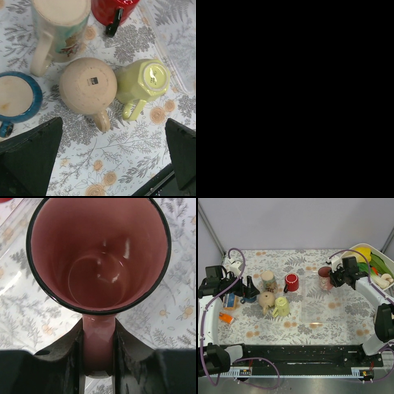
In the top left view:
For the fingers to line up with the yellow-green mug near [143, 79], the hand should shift 4.7 cm right.
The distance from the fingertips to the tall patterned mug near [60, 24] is 14.7 cm.
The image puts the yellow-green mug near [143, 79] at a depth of 27.8 cm.
